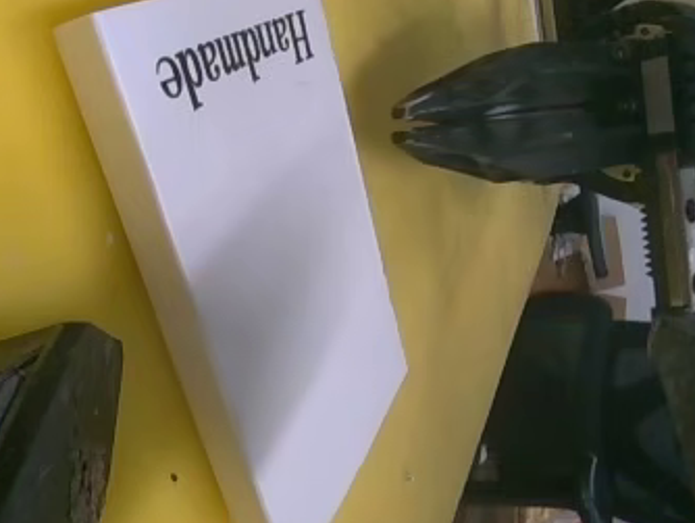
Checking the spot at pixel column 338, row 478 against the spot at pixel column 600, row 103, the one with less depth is the spot at pixel column 338, row 478.
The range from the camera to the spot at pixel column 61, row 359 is 78 mm.
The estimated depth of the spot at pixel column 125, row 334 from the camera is 111 mm.
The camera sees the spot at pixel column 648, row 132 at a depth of 219 mm.
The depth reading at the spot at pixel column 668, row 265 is 224 mm.
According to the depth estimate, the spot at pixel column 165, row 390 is 119 mm from the camera.
